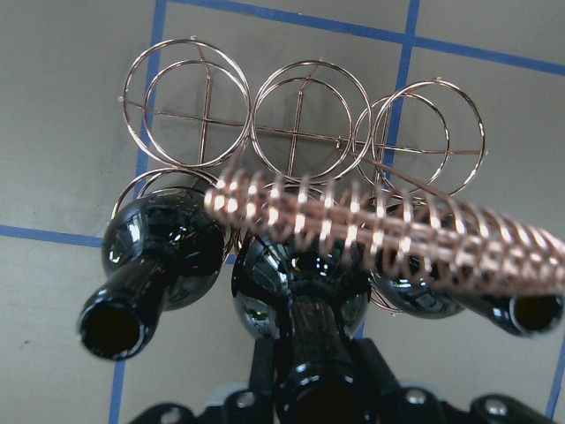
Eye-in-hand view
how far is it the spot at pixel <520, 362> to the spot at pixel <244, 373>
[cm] about 30.6 centimeters
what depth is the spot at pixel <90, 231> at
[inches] about 15.7 inches
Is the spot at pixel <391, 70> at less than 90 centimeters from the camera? yep
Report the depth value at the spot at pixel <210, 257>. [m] about 0.241 meters
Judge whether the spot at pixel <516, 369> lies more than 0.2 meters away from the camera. yep
